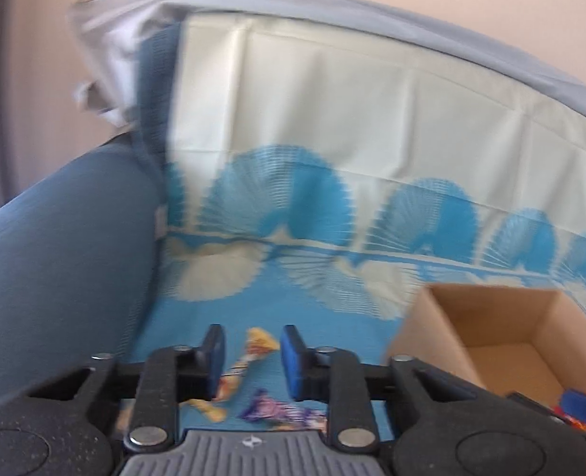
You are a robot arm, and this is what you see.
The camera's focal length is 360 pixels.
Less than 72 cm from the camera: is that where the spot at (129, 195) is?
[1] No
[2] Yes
2
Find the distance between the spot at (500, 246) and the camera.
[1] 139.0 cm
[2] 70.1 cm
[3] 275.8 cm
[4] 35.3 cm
2
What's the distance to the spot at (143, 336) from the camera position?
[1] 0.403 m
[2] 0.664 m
1
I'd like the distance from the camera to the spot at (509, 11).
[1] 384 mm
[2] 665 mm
2
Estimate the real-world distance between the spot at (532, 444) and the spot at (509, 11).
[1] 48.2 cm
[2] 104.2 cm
2
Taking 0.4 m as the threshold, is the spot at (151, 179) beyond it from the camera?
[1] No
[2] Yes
2
